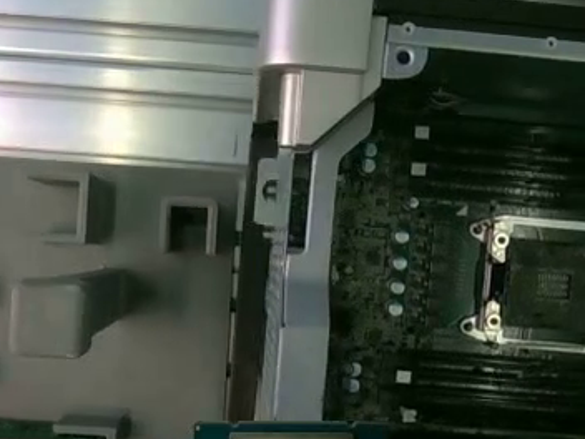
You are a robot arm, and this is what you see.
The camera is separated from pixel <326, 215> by 9.6 inches.
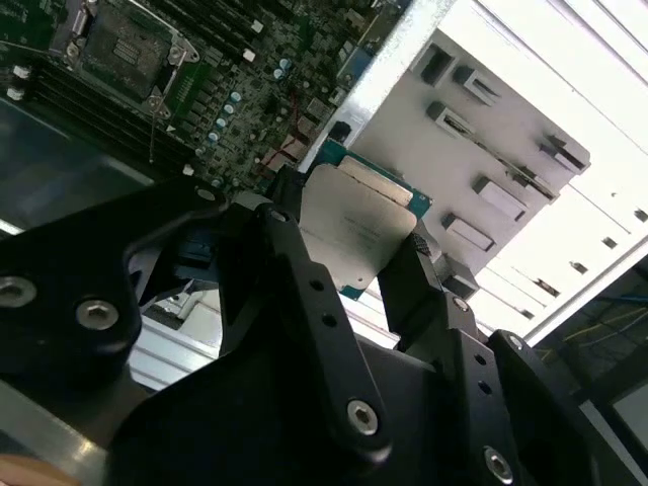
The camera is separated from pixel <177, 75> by 13.1 inches.
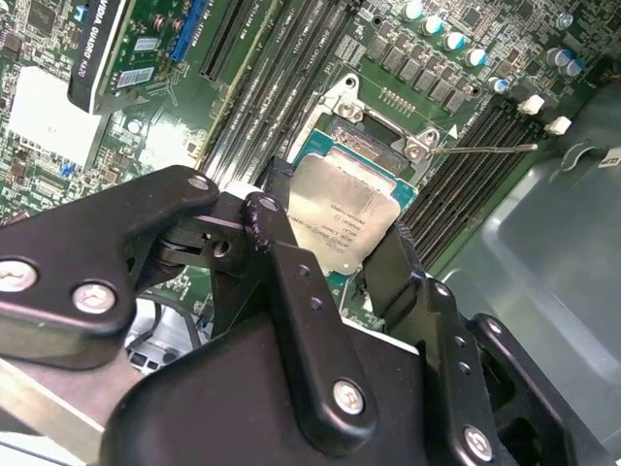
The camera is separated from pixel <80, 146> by 8.6 inches.
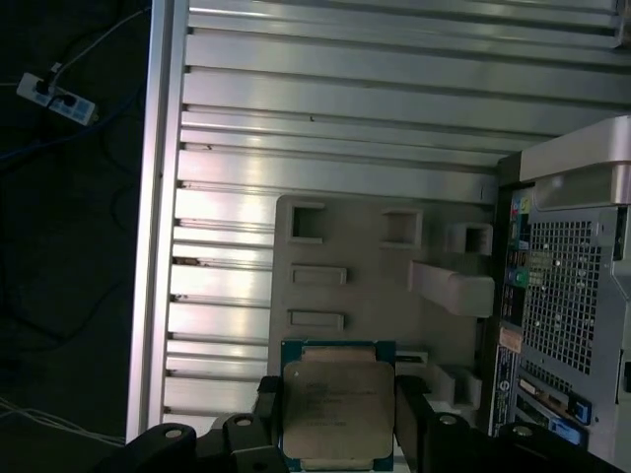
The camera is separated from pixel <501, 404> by 15.8 inches.
